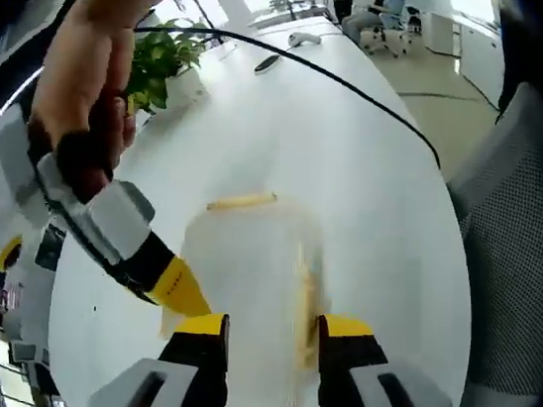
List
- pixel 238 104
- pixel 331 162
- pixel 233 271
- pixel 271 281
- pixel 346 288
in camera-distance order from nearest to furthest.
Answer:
pixel 346 288, pixel 271 281, pixel 233 271, pixel 331 162, pixel 238 104

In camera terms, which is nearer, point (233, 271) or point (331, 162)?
point (233, 271)

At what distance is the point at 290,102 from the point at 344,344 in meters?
0.386

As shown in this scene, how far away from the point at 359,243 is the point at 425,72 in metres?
2.599

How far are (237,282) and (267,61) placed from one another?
2.014 ft

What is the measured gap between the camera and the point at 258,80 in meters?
0.485

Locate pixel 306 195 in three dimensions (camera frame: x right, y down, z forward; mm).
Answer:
(40, -9, 240)

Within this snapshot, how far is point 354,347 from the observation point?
0.223 ft

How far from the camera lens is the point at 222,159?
33.5cm

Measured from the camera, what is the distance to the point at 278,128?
0.329 m

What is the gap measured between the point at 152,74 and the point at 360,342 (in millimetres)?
624

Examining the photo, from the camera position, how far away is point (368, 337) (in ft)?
0.242

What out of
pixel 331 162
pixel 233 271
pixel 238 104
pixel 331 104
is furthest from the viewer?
pixel 238 104

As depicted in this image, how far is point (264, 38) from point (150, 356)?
1.304 meters

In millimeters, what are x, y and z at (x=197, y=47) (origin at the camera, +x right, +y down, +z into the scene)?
(-222, -478, 476)

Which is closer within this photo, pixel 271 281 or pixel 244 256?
pixel 271 281

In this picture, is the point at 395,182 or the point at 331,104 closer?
the point at 395,182

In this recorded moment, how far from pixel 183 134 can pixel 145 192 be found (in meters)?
0.169

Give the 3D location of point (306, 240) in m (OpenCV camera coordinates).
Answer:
(0.036, 0.037, 0.211)

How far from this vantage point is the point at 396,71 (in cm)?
164.4

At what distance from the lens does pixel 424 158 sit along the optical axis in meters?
0.208

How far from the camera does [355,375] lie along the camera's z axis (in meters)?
0.048

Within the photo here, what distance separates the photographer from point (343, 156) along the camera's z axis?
252 mm
